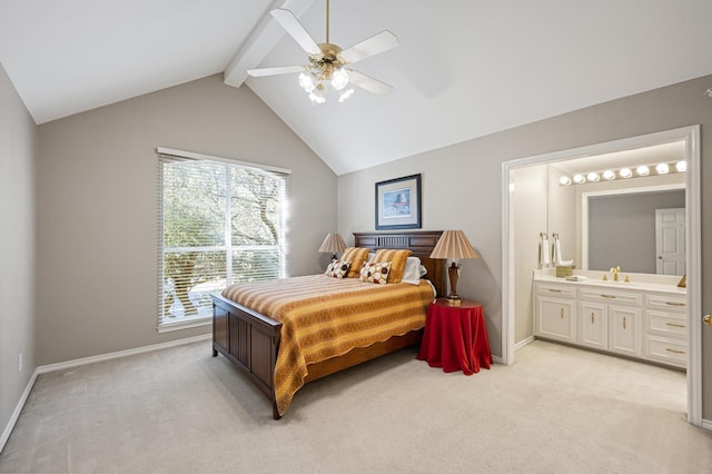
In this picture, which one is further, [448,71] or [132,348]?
[132,348]

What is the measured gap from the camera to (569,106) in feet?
9.25

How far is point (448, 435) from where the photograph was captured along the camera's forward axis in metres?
2.06

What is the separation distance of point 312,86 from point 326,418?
2.39 metres

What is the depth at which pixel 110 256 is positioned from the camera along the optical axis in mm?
3451

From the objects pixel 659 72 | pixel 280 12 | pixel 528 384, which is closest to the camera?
pixel 280 12

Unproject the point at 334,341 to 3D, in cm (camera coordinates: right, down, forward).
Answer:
(-19, 89, 264)

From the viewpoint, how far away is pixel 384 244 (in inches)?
184

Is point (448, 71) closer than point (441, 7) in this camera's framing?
No

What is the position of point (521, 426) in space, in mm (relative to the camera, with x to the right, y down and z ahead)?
(1158, 1329, 2158)

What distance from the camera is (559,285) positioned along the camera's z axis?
3.88 meters

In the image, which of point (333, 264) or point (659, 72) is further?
point (333, 264)

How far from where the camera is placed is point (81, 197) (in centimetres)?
329

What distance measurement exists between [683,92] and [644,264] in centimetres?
221

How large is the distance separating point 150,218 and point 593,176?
5.69m

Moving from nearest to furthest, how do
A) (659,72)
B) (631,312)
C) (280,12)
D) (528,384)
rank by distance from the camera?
(280,12) → (659,72) → (528,384) → (631,312)

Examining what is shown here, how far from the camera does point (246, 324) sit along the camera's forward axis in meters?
2.78

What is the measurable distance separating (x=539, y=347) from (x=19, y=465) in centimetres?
468

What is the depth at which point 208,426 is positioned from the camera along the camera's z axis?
2.18m

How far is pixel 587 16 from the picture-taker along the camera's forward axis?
218 cm

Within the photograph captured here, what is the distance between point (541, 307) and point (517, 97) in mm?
2641

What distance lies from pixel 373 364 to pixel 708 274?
2.76m

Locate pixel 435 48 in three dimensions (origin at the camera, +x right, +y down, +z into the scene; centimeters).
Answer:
(73, -174, 284)
